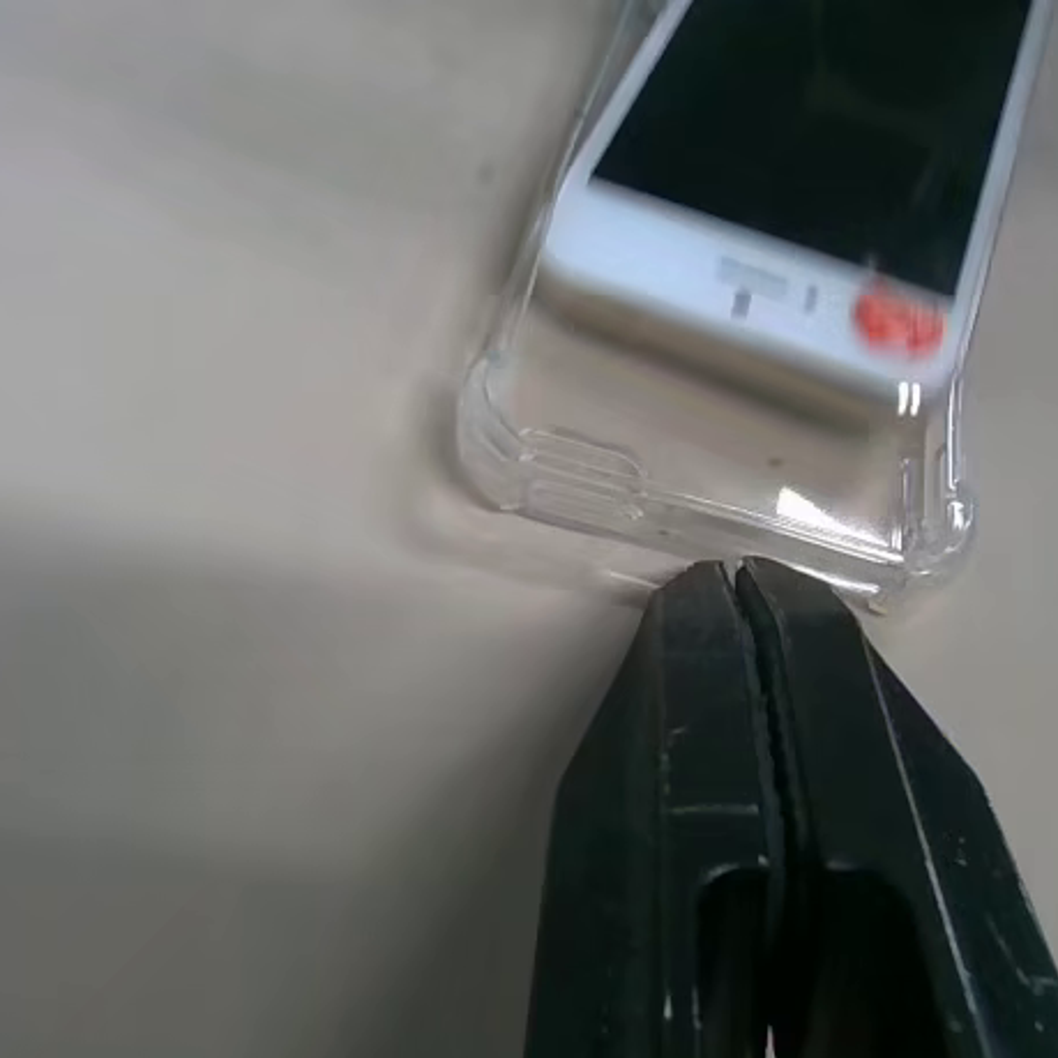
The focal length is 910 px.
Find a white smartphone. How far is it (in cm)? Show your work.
Position in the image: (782, 194)
Opposite edges: (600, 117), (998, 215)
Apparent span = √((998 - 600)² + (215 - 117)²) = 410 px
True span ≈ 5.4 cm
Distance from the camera = focal length · true span / apparent span = 910 · 5.4 / 410 = 12.0 cm
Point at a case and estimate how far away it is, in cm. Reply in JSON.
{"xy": [588, 432], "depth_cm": 10.7}
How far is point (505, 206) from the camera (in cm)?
12.0
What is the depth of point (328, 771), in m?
0.087
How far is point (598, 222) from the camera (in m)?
0.110
